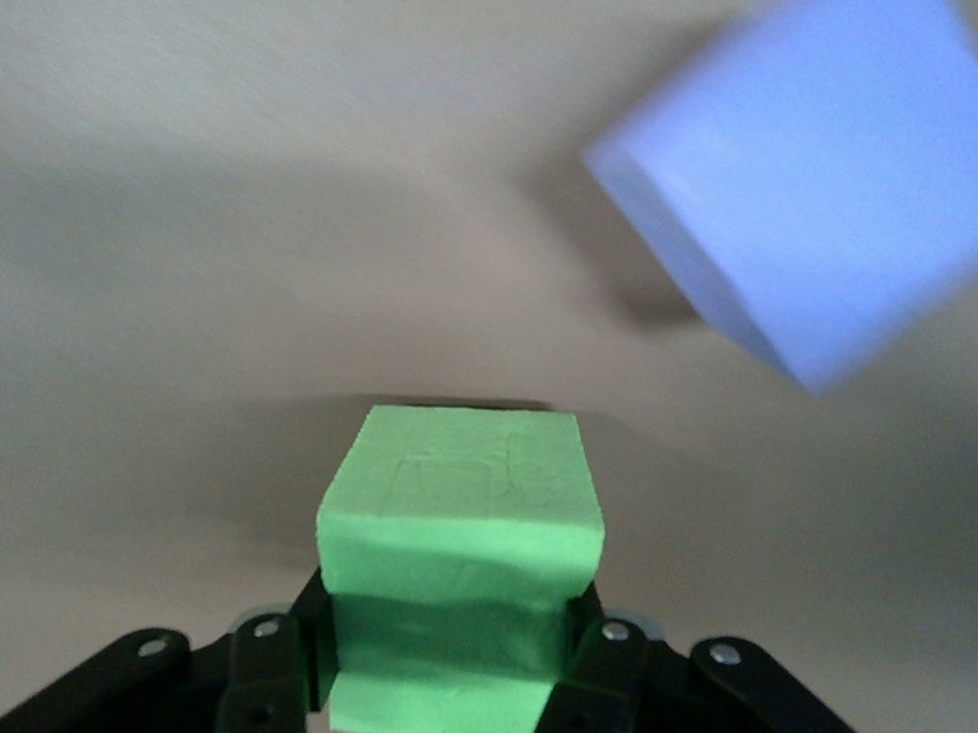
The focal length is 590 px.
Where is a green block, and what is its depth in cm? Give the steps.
Position in the image: (460, 530)
Edges: (323, 569), (596, 569)
Size in pixels = 596 - 323 = 273 px
Actual size ≈ 5.7 cm
Depth = focal length · actual size / size in pixels = 590 · 5.7 / 273 = 12.3 cm
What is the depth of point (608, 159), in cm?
16.6
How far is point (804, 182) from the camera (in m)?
0.110
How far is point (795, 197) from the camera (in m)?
0.111
